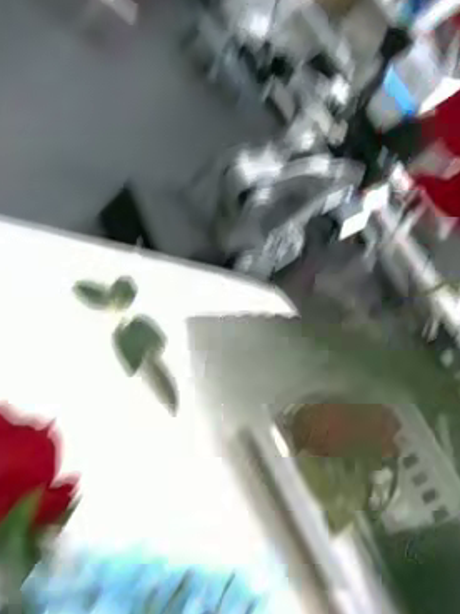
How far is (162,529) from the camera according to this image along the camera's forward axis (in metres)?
0.510

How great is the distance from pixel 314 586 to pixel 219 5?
20.521 ft

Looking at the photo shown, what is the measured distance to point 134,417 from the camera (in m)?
0.570

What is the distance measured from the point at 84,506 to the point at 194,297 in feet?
1.274

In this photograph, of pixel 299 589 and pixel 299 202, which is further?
pixel 299 202

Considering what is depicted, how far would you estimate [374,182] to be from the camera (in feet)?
7.071

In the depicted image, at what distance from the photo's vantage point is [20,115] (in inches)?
98.86

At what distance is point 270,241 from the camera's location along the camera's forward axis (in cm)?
204.3

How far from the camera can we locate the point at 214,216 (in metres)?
2.383

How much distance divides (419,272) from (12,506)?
2.667 meters

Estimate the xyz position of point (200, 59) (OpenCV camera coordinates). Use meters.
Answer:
(-0.230, -1.967, 5.344)

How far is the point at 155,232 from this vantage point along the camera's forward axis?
2.260 m

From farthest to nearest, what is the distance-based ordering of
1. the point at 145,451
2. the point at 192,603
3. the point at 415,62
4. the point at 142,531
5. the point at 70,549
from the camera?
1. the point at 415,62
2. the point at 145,451
3. the point at 142,531
4. the point at 70,549
5. the point at 192,603

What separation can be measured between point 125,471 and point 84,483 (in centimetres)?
5.0

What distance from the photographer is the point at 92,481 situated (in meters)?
0.483

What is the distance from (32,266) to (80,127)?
241.9 centimetres

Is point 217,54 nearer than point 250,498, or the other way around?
point 250,498

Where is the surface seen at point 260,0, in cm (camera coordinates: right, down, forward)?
(27.7, -271.9, 598.3)

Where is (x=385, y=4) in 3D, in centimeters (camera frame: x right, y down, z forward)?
(130.6, -252.9, 559.3)

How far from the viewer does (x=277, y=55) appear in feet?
6.879

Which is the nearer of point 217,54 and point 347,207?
point 347,207

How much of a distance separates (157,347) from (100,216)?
1845mm

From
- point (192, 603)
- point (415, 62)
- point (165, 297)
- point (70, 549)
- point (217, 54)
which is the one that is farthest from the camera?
point (217, 54)
